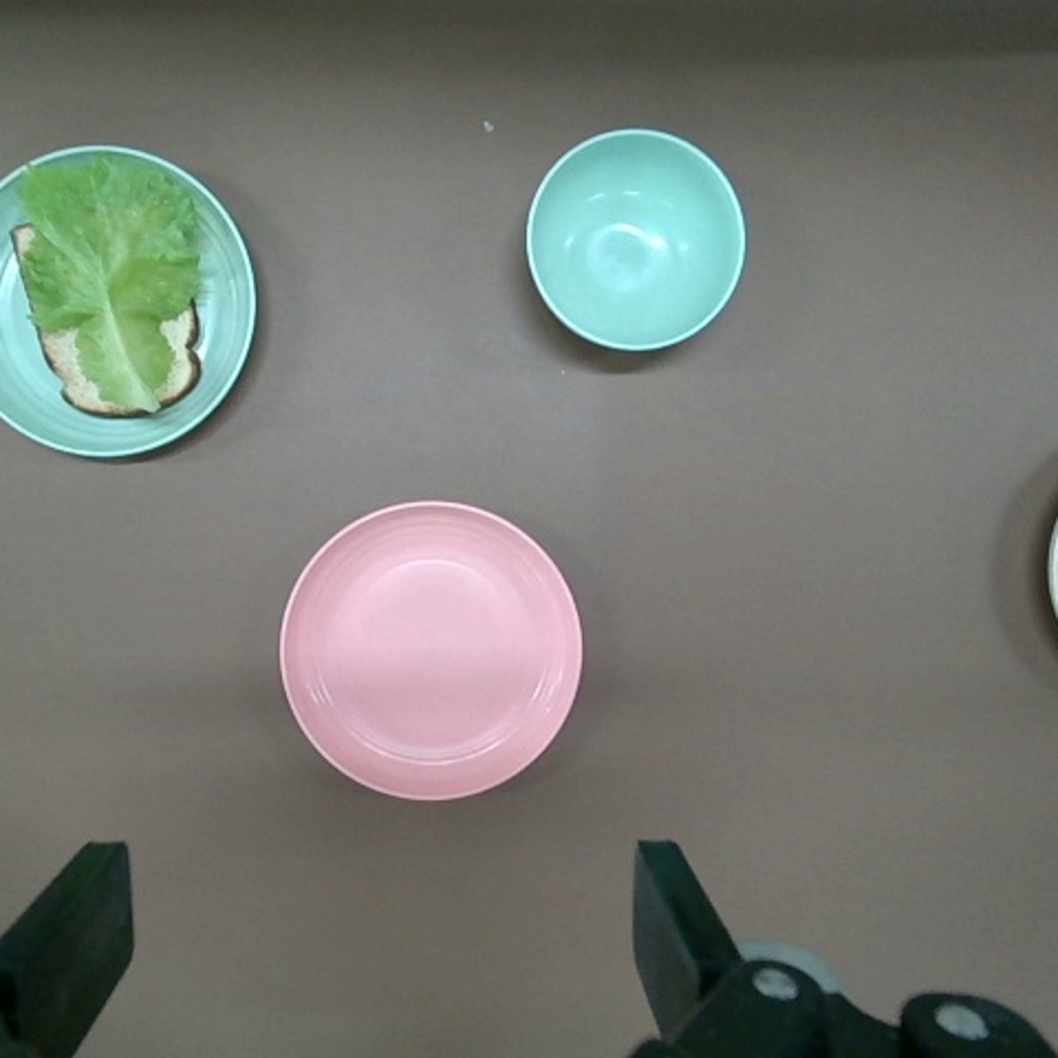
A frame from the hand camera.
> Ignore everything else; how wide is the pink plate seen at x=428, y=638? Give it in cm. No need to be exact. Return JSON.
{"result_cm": 20}
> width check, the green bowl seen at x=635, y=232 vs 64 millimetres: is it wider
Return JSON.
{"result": true}
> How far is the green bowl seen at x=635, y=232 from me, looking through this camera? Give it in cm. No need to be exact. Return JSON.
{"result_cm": 56}
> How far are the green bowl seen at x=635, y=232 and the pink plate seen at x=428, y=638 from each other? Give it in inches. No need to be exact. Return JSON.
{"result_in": 12}
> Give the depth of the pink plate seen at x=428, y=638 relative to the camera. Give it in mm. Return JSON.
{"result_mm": 578}
